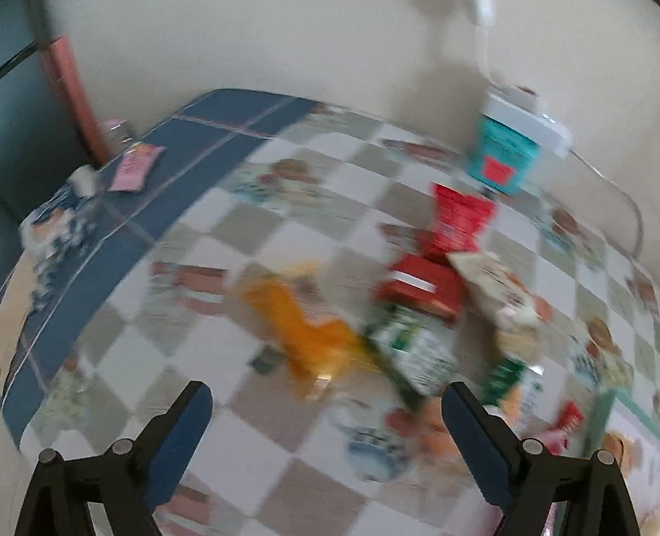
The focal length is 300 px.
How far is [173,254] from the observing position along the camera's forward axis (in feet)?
0.943

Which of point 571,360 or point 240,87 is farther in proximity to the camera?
point 240,87

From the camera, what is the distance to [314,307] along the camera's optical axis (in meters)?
0.206

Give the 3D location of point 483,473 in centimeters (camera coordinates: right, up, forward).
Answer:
(4.7, -6.0, 6.5)

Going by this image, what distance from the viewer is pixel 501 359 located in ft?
0.695

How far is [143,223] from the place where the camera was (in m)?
0.315

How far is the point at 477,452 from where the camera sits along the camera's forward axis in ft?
0.234

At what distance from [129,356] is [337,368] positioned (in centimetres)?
19.4

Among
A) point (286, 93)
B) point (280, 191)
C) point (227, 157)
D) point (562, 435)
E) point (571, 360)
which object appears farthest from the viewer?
point (286, 93)

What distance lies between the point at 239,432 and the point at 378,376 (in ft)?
0.385

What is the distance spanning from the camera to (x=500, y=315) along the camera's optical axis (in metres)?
0.204

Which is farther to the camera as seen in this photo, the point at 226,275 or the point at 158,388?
the point at 226,275

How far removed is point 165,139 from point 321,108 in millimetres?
273

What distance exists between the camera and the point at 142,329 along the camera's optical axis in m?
0.238

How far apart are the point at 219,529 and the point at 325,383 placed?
0.148m

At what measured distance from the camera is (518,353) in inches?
8.25

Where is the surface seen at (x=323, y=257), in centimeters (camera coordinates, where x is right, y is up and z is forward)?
(-0.6, 1.0, 28.5)

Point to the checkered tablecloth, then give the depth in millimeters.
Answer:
(287, 512), 159 millimeters
